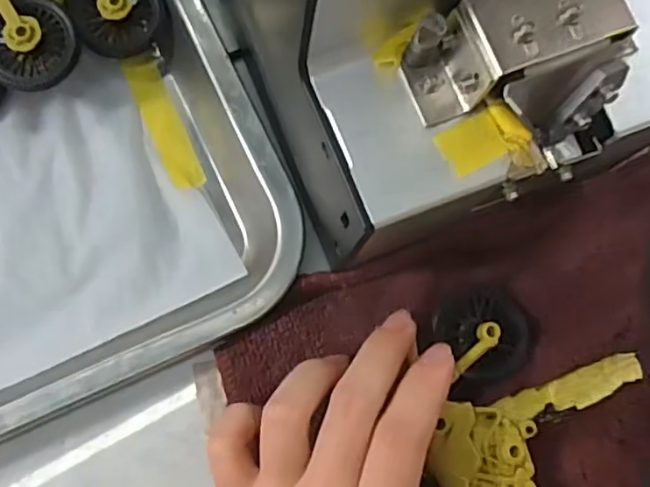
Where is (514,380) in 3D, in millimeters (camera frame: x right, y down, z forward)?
(74, 55, 253)

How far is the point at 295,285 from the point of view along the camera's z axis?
0.248 metres

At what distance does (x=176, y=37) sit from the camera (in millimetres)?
273

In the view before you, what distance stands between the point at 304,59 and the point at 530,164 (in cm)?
7.6

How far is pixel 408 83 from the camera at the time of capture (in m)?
0.200

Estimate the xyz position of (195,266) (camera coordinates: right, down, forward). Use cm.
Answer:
(-5.4, 1.0, 25.4)

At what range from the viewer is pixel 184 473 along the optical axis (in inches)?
9.40

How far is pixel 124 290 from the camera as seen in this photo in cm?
25.0

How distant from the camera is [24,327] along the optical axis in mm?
242

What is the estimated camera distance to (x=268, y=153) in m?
0.256

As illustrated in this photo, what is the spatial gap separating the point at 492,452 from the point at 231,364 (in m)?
0.103

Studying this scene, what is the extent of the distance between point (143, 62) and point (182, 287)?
10.4 centimetres

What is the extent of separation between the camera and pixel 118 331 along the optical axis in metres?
0.246

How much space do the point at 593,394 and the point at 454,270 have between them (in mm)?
75

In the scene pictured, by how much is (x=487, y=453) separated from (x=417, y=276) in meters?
0.071

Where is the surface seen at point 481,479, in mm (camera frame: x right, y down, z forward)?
(57, 87, 233)

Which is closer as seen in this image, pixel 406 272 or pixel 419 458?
pixel 419 458

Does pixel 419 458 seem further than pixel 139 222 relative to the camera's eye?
No

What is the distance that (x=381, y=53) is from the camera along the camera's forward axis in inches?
7.89

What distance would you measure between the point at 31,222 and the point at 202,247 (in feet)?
0.245
